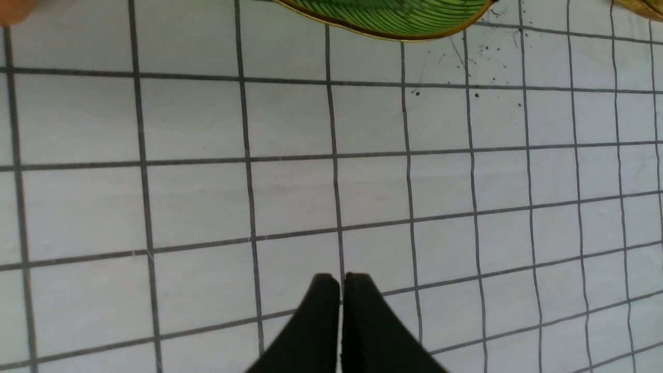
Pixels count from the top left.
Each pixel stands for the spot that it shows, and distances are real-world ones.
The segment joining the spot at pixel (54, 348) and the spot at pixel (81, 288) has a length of 2.7 cm.
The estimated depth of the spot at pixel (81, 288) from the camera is 20.4 cm.
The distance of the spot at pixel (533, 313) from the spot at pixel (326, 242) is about 16.5 cm.
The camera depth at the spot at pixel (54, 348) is 19.9 cm.
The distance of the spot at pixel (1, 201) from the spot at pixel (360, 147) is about 16.9 cm.
